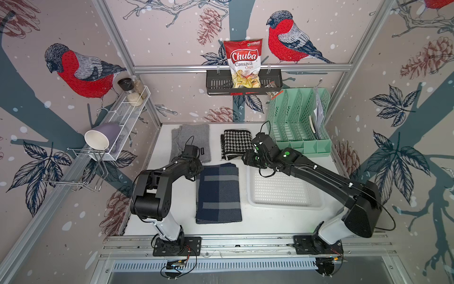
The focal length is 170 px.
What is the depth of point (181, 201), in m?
0.877
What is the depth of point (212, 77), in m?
0.960
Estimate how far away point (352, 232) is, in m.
0.474
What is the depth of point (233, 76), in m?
0.903
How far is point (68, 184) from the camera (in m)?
0.561
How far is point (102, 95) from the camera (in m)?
0.767
